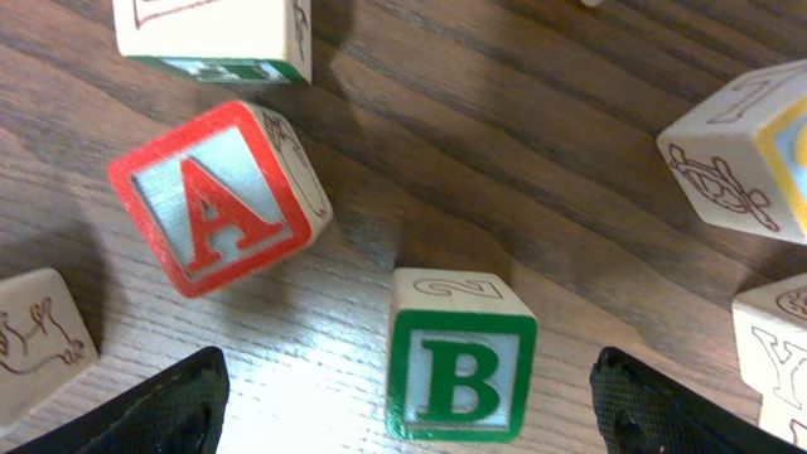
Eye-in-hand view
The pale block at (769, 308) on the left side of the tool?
no
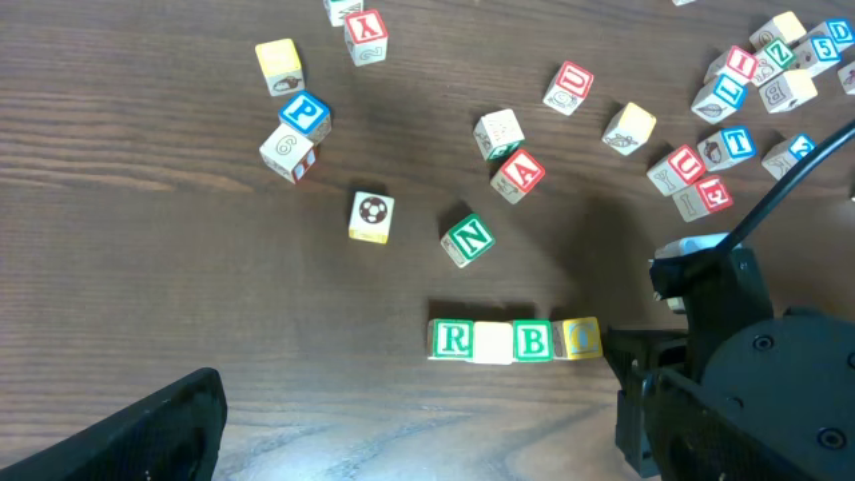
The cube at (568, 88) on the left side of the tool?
no
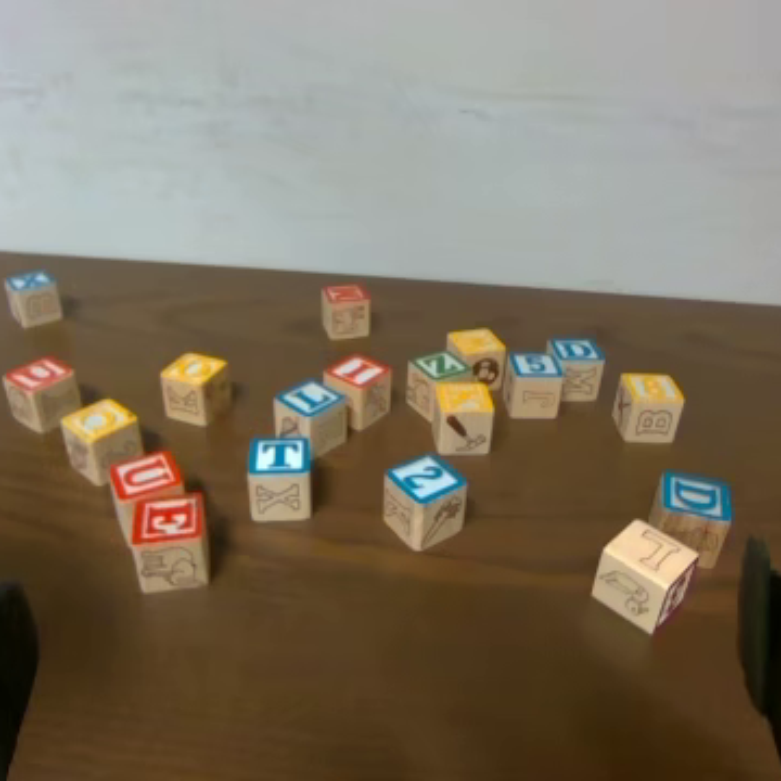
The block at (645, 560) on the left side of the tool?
no
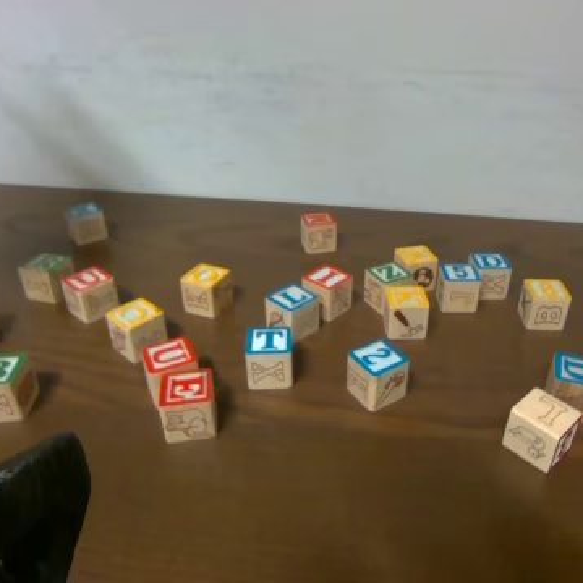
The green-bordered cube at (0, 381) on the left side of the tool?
yes
